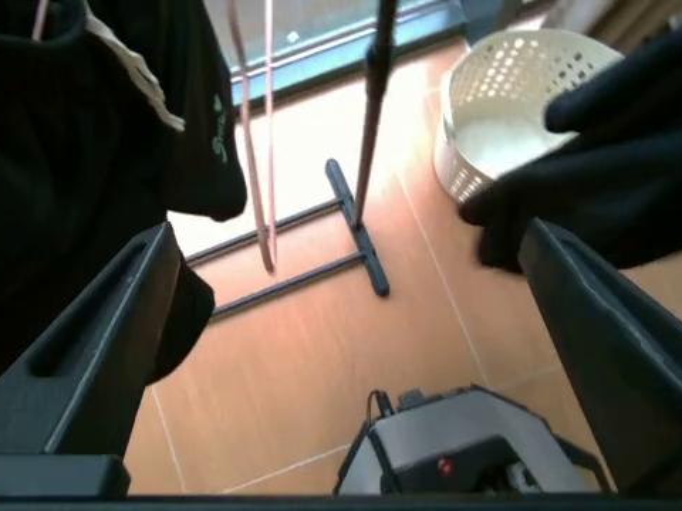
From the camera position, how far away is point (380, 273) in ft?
4.026

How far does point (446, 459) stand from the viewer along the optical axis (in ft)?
3.070

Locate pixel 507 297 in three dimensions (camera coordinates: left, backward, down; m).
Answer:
(-0.439, -1.250, 0.111)

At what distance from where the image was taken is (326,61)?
52.44 inches

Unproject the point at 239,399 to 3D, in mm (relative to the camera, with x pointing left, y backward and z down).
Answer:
(267, -1203, 378)

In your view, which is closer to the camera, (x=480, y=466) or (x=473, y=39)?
(x=480, y=466)

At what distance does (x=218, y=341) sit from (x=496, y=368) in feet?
2.399

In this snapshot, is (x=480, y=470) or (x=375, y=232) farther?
(x=375, y=232)

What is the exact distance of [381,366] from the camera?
47.92 inches

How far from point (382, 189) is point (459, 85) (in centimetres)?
33.1

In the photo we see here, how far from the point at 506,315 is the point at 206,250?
82.2 cm

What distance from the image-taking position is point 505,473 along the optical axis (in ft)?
3.165

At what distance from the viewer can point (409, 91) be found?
4.506 feet

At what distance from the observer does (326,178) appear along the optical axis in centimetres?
131.3

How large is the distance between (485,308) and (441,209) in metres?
0.292

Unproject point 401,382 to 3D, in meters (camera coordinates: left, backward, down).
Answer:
(-0.154, -1.209, 0.329)

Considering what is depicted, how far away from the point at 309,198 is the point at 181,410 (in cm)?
66.7

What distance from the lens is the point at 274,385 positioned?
121.0 cm

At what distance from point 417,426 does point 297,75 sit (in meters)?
0.981

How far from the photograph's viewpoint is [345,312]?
4.076 feet

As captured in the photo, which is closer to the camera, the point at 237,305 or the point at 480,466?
the point at 480,466
